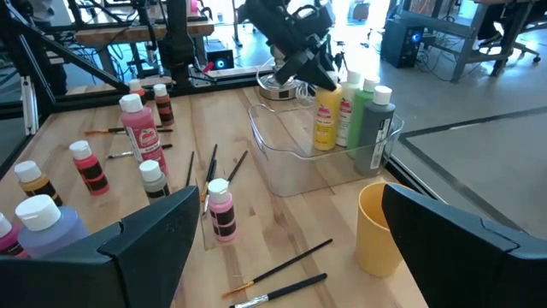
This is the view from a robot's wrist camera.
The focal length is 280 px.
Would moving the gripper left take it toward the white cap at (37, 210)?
Yes.
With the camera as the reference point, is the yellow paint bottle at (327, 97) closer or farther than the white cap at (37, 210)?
Farther.
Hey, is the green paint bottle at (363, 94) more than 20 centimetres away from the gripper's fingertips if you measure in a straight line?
Yes.
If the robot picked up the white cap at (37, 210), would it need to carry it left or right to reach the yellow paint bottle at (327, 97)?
Right.
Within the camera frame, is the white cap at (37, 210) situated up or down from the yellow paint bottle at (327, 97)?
Down.
